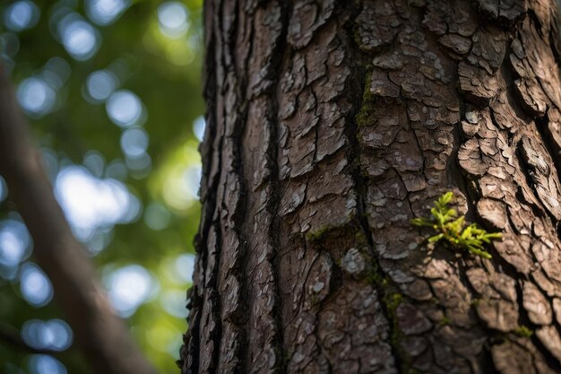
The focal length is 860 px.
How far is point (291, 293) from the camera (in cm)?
75.0
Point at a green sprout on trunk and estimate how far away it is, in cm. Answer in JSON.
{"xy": [455, 229], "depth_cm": 71.9}
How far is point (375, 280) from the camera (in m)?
0.708
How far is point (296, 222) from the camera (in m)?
0.782
